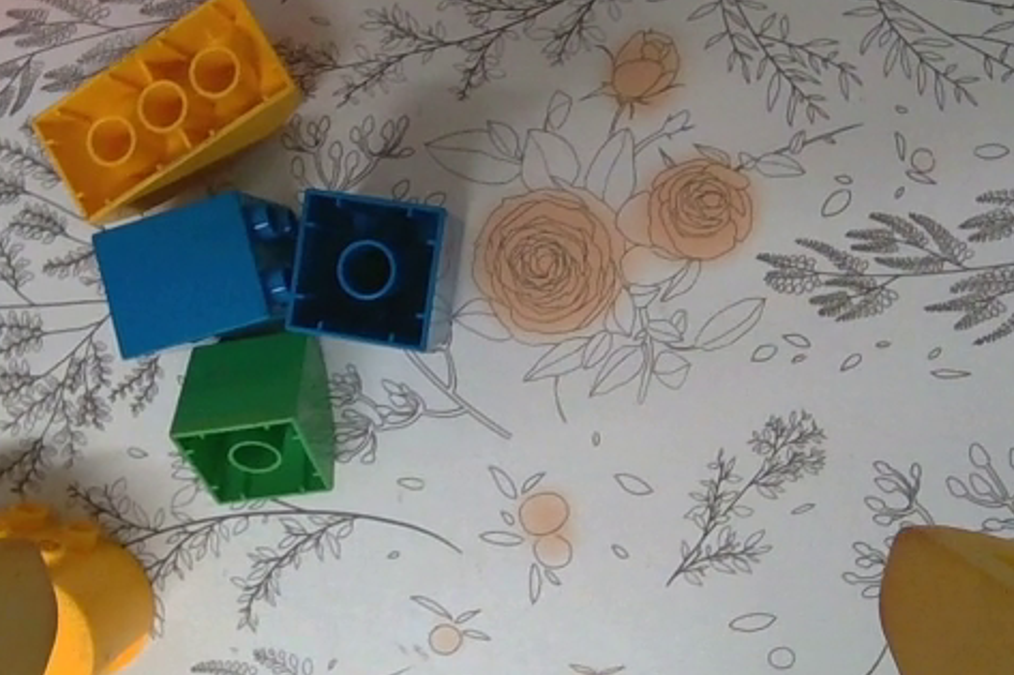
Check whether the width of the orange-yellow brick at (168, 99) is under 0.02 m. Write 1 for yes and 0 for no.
0
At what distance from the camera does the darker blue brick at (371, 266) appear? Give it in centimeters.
Roughly 18.9 cm.
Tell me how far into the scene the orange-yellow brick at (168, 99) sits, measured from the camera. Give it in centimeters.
I'd estimate 21.5 cm.
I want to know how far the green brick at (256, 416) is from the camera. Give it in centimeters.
About 19.6 cm.
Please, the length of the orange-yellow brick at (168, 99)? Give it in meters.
0.063 m.
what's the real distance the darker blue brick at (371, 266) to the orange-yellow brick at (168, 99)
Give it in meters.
It comes to 0.075 m.
